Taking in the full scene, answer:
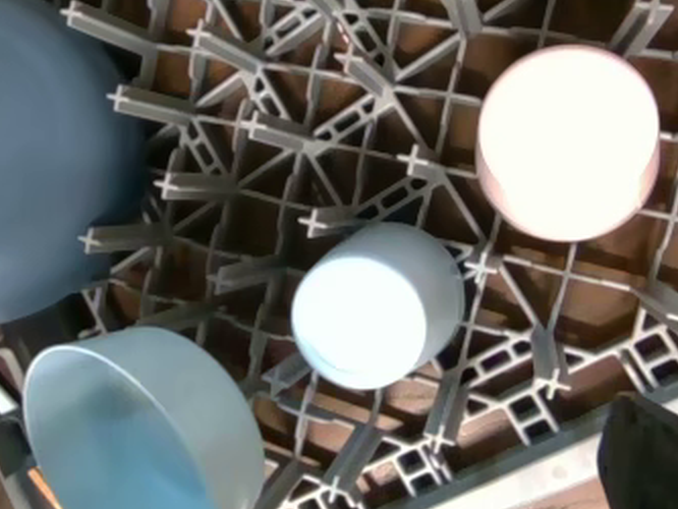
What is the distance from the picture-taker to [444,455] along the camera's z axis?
376mm

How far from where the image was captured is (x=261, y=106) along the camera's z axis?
0.38 m

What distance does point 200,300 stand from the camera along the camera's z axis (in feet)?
1.31

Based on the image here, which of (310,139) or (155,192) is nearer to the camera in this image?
(310,139)

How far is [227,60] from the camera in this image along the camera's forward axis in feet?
1.17

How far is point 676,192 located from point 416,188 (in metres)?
0.12

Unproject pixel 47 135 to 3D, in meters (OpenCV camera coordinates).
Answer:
(-0.151, -0.062, 0.325)

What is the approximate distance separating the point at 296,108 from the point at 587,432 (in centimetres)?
22.7

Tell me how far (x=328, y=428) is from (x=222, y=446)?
144 millimetres

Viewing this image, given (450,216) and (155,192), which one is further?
(155,192)

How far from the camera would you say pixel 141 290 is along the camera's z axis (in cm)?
40.5

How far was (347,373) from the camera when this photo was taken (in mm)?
278

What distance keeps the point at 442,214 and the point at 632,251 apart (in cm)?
9.3

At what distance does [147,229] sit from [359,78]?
0.15 metres

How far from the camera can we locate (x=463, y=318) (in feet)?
1.18

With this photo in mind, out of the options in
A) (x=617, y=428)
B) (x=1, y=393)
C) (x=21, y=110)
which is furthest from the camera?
(x=1, y=393)

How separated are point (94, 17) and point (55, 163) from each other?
84mm

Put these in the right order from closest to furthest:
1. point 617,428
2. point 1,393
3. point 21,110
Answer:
1. point 617,428
2. point 21,110
3. point 1,393

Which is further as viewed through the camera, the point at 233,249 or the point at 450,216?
the point at 233,249

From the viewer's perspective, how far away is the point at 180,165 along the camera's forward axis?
15.53 inches

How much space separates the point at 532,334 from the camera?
0.35 meters

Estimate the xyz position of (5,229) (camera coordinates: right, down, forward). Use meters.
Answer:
(-0.169, -0.013, 0.318)

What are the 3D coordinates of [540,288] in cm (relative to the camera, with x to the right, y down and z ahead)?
(10.2, 1.7, 35.6)
